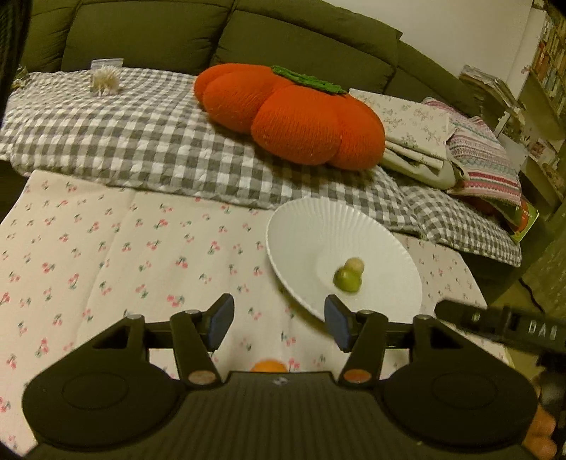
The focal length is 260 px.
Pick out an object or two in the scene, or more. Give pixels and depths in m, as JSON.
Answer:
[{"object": "white ribbed plate", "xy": [311, 230], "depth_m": 0.351}, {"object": "orange fruit", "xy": [269, 366], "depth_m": 0.196}, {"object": "cherry-print cloth", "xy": [106, 255], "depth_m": 0.242}, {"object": "pale tan round fruit", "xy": [354, 265], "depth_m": 0.313}, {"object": "grey checked blanket", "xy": [124, 142], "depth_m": 0.307}, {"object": "big orange pumpkin cushion", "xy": [294, 113], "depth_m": 0.330}]

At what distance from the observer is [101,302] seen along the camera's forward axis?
0.671ft

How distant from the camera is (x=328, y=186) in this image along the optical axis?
0.411 meters

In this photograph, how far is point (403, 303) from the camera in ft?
0.944

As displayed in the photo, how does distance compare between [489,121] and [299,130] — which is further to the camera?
[489,121]

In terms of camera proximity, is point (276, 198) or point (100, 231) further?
point (276, 198)

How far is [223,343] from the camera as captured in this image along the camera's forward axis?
22.1 centimetres

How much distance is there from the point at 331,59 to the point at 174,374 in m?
0.894

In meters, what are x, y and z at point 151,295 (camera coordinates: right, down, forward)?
(-0.124, 0.056, 0.232)

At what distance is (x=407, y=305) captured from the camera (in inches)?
11.14

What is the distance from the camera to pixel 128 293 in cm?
22.3

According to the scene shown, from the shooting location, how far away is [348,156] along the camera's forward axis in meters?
0.382

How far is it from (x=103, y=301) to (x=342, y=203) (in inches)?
13.95

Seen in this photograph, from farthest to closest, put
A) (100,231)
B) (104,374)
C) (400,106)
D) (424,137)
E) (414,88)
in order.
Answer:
(414,88) → (400,106) → (424,137) → (100,231) → (104,374)

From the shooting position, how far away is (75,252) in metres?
0.227

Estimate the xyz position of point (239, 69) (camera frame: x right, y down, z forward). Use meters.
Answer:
(-0.066, -0.279, 0.370)

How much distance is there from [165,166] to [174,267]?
0.147 metres

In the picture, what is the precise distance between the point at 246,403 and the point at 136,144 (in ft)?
1.201
